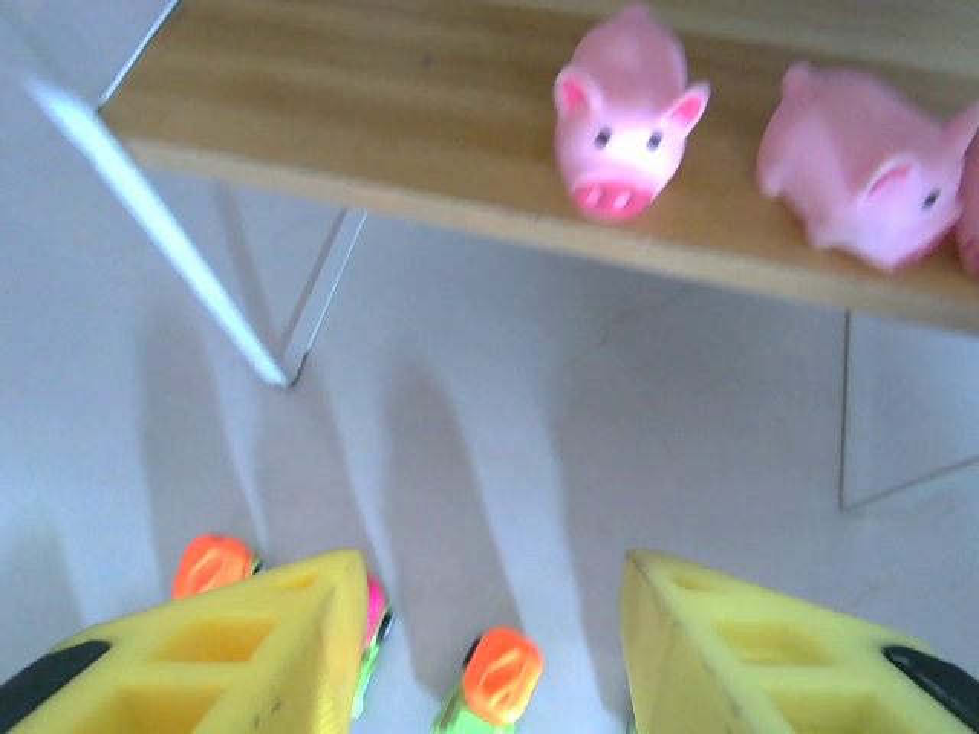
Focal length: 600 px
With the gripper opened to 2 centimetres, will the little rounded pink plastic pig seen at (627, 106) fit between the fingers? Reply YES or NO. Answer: NO
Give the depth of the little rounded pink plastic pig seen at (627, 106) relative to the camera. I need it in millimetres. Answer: around 132 millimetres
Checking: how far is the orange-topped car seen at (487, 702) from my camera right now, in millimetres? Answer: around 215 millimetres
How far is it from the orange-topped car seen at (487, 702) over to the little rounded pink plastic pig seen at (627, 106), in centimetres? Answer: around 19.9 centimetres
